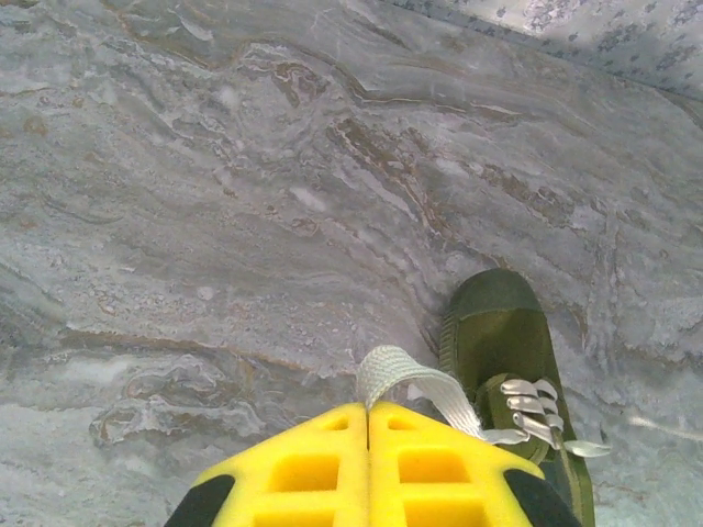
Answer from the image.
<question>From this vantage point, how far off is the point at x=17, y=187? (Unit: centimeters)</question>
<answer>around 28.5 centimeters</answer>
<question>Depth ordering question: the point at x=52, y=417 in front of the point at x=604, y=461 relative to the camera? Answer yes or no.</question>
<answer>yes</answer>
<question>Which one is closer up, the point at x=651, y=368 or the point at x=34, y=146?</question>
<answer>the point at x=34, y=146</answer>
<question>Work out how far the point at x=133, y=430 is from the camera's viewpoint. (Unit: centimeters)</question>
<answer>around 26.6 centimeters</answer>
<question>I need to know if the point at x=111, y=40 is closer than 20 centimeters to the camera. Answer yes or no.</question>
<answer>no</answer>
<question>In three-dimensional space, how far apart are the point at x=17, y=187 and the point at x=111, y=40? (Unit: centimeters)</question>
<answer>around 14.4 centimeters</answer>
<question>Let me check the distance from the point at x=604, y=461 to the point at x=34, y=146. (Unit: centimeters)</question>
<answer>around 52.7 centimeters</answer>
